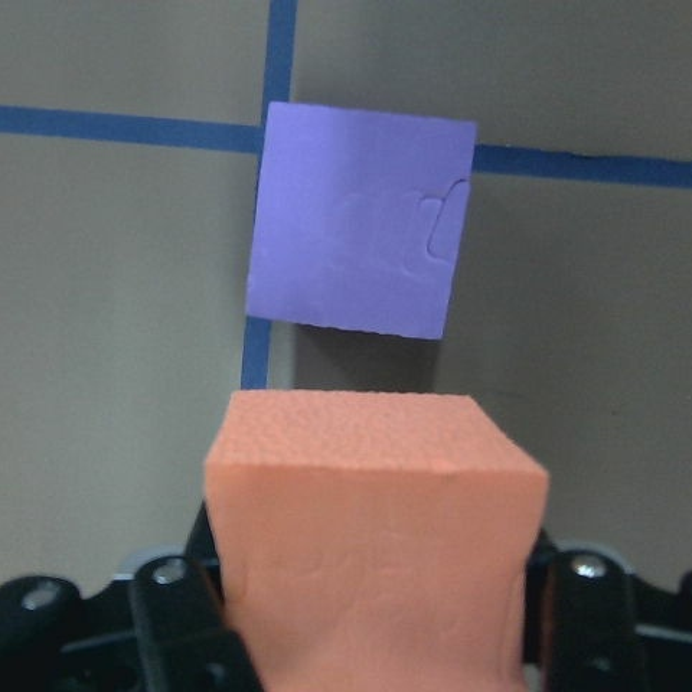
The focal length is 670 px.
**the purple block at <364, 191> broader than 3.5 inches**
no

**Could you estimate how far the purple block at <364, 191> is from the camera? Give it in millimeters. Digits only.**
187

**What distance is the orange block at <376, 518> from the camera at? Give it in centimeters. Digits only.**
12

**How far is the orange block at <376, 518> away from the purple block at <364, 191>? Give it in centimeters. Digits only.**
10

